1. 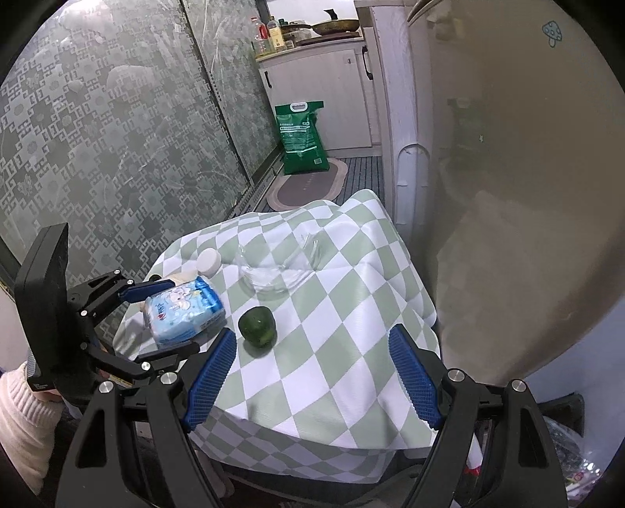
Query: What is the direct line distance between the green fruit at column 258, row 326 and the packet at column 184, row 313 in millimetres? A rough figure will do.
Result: 78 mm.
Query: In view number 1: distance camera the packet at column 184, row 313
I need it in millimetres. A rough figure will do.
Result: 189 mm.
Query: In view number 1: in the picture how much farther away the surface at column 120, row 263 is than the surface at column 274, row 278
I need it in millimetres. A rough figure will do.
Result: 240 mm.
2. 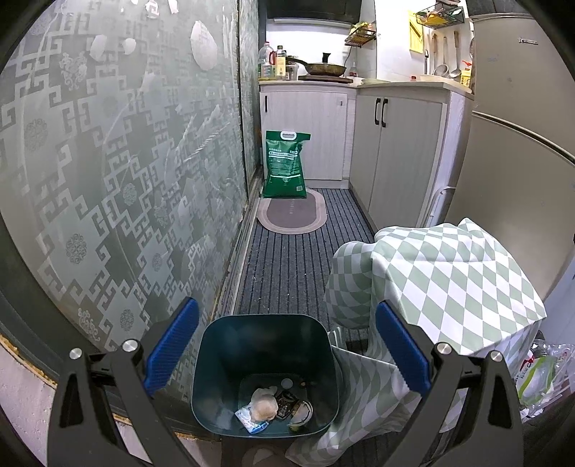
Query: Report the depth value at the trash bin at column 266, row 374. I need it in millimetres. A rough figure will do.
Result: 520 mm.
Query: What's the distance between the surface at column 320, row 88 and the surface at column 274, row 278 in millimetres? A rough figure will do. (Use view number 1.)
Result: 1246 mm.
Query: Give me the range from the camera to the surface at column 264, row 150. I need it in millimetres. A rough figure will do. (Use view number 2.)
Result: 1317 mm.
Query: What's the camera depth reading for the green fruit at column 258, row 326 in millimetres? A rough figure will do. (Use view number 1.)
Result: 167 mm.
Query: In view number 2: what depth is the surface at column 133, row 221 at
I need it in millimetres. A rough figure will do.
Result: 240 mm.
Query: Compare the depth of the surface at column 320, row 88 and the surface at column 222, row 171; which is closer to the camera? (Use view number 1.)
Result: The surface at column 222, row 171.
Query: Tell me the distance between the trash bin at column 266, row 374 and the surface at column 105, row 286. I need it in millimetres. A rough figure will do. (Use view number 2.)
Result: 487 mm.
